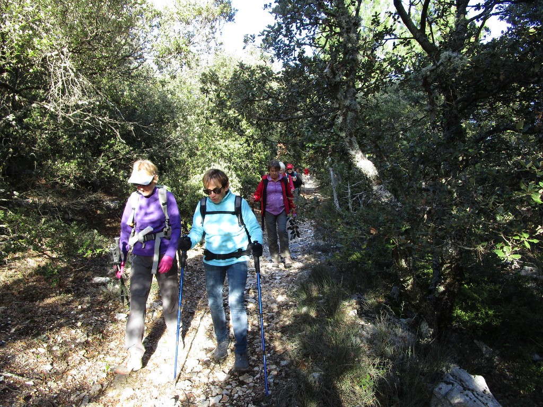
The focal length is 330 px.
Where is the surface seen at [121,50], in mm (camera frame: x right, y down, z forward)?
(-3165, -3243, 6957)

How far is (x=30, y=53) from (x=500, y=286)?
8.65 m

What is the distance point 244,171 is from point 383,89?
309 inches

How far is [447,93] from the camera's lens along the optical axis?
187 inches

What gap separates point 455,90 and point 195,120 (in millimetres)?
7254

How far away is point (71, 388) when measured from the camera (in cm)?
357

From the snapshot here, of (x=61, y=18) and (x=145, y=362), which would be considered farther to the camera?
(x=61, y=18)

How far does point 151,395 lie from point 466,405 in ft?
10.5

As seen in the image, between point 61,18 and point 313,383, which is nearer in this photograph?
point 313,383

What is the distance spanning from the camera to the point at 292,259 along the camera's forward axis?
818 centimetres

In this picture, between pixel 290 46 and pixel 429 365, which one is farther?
pixel 290 46

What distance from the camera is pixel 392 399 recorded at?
332cm

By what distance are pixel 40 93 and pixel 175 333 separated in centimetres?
472

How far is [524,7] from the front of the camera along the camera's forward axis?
4379 millimetres

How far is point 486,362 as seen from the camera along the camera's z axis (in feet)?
17.1

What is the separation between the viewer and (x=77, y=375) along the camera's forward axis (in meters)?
3.77

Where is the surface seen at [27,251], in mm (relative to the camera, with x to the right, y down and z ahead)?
(-4684, 920, 6316)

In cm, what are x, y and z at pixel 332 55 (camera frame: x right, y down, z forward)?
(78, -190, 421)

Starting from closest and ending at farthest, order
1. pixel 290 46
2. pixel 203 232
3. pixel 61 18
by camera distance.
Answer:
pixel 203 232
pixel 290 46
pixel 61 18

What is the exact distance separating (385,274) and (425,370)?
3135 mm

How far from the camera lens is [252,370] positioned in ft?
13.4

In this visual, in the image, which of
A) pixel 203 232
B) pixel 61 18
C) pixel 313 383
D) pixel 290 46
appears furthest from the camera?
pixel 61 18

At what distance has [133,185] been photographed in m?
7.87
